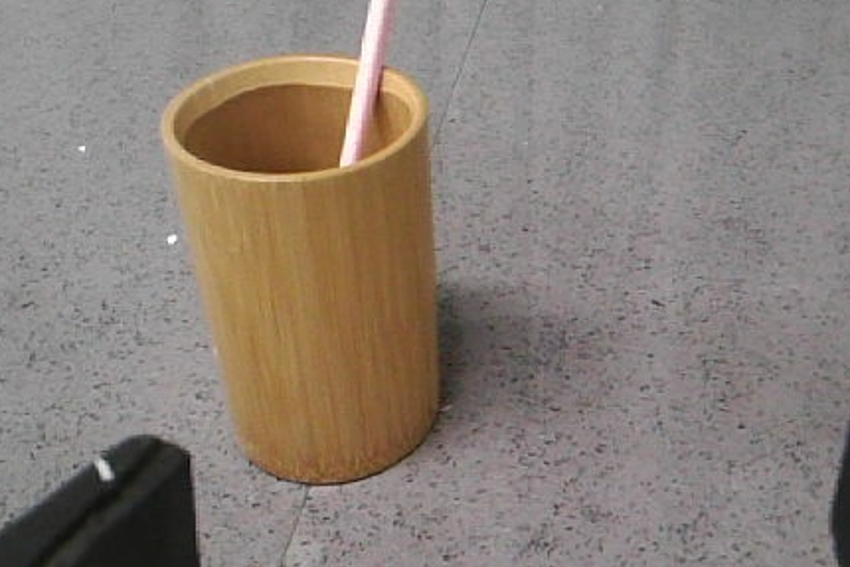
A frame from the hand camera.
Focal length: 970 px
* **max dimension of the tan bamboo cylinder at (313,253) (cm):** 14.9
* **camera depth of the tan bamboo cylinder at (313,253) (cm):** 28.8
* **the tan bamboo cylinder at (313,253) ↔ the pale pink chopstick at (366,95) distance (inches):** 2.4
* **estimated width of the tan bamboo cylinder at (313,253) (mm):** 75
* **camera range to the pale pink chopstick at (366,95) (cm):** 31.7
